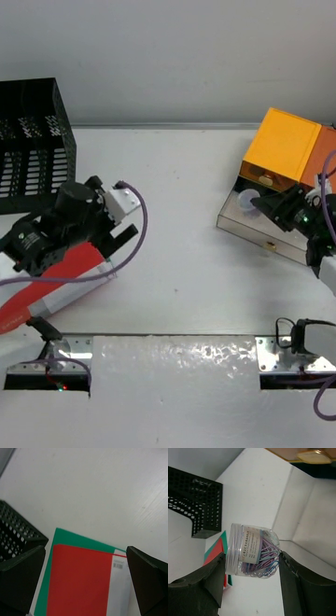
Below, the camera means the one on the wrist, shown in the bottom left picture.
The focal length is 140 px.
Q1. How far ahead, along the approach direction, is the green folder at (x=65, y=538) from the gripper fingers?
A1. 17.3 centimetres.

Q2. fingertips—the red folder at (x=79, y=584) distance?
A2. 26.8 centimetres.

Q3. How much left-right adjustment before the fingers are lined up with the green folder at (x=65, y=538)?
A3. Left: 7.1 centimetres.

